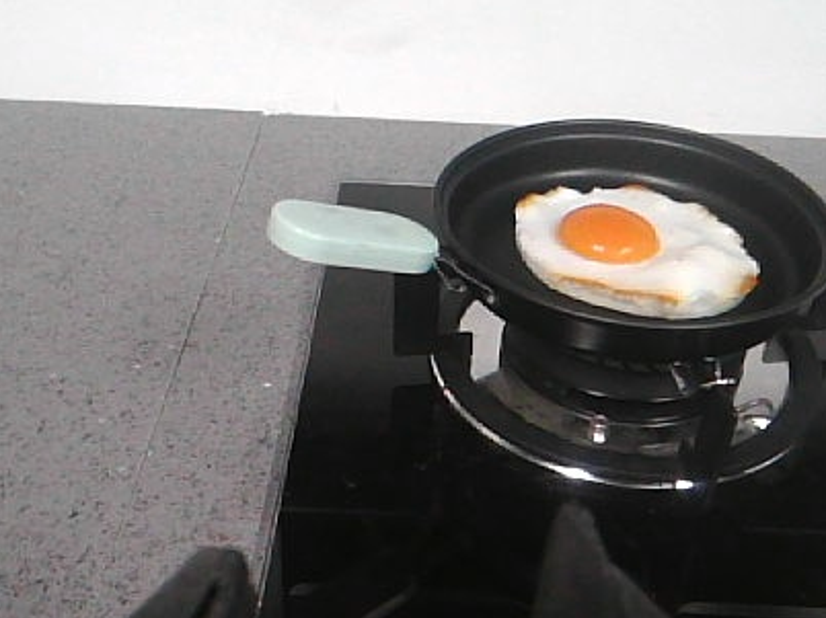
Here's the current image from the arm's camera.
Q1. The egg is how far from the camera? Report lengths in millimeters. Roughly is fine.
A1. 414 mm.

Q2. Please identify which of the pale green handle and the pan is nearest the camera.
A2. The pale green handle.

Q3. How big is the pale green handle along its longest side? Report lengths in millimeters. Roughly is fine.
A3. 61 mm.

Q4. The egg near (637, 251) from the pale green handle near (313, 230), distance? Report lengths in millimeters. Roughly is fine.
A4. 148 mm.

